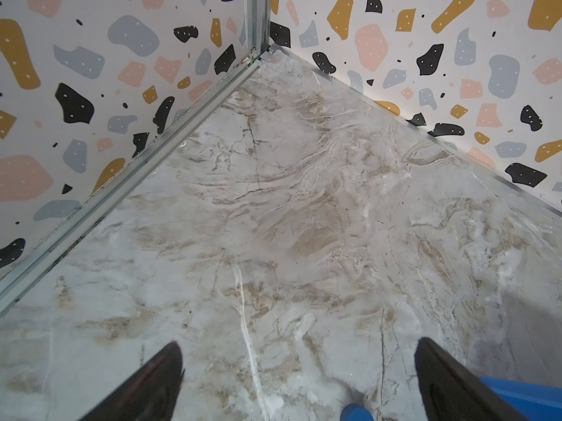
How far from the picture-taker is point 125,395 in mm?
69

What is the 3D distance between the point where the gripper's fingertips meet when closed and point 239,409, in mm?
178

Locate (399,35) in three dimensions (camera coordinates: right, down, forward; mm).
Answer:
(177, -242, 351)

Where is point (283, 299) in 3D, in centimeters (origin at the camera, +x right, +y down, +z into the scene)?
(0.4, 9.4, 26.1)

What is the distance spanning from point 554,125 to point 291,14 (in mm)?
435

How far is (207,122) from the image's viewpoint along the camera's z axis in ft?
1.150

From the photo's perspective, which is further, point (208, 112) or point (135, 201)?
point (208, 112)

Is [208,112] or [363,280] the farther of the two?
[208,112]

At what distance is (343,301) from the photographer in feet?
0.872

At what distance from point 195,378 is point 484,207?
1.454ft

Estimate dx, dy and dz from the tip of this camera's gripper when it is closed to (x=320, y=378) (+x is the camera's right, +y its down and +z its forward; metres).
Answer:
(0.035, 0.105, 0.141)

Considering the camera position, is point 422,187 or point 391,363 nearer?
point 391,363

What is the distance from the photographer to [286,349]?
0.240m

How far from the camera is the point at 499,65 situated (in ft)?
1.019

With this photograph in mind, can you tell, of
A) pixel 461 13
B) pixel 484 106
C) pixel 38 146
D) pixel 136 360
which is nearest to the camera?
pixel 136 360

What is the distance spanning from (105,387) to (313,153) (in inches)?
13.02

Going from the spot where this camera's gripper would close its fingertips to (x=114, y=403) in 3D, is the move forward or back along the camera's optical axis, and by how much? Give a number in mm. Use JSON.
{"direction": "back", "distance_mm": 26}

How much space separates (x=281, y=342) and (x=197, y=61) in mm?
396

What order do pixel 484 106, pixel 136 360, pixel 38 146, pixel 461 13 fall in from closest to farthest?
pixel 136 360
pixel 38 146
pixel 461 13
pixel 484 106

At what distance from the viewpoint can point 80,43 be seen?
253 mm

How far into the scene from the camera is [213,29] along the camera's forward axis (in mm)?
383

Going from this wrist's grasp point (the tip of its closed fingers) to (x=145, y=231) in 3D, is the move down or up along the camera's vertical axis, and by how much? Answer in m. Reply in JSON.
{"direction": "up", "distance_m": 0.032}

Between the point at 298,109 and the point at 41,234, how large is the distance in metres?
0.369

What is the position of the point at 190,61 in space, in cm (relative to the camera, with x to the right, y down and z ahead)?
(-13.4, -20.8, 37.5)

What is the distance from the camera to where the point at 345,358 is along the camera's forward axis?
24.2 centimetres

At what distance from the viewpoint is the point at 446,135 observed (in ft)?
1.341

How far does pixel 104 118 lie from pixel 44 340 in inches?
8.97
